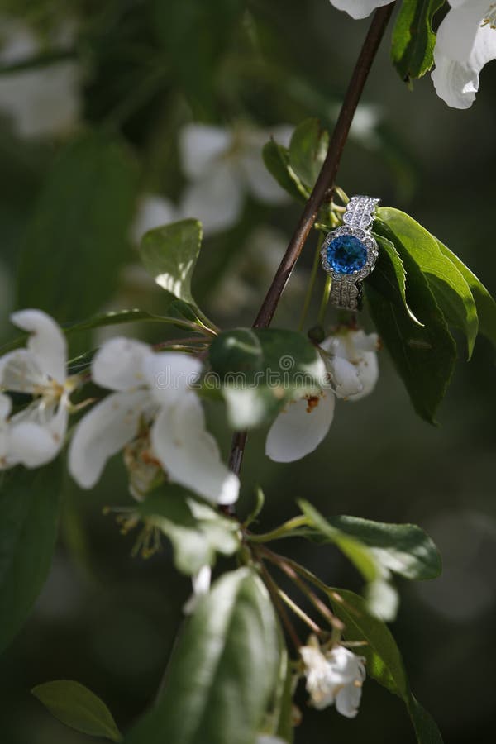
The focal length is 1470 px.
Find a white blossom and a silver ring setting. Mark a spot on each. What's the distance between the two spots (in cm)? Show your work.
White blossom: pixel (156, 412), depth: about 25.2 cm
Silver ring setting: pixel (351, 252), depth: about 26.5 cm
Gap across the image: about 4.4 cm
Depth gap = 26.5 - 25.2 = 1.3 cm
Straight-line distance = sqrt(gap across the image^2 + depth gap^2) = sqrt(4.4^2 + 1.3^2) = 4.6 cm
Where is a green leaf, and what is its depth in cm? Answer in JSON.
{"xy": [414, 340], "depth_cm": 27.0}
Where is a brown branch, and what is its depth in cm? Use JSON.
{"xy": [318, 194], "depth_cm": 27.5}
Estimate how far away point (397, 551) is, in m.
0.249
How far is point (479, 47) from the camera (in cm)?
27.0
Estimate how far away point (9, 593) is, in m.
0.259
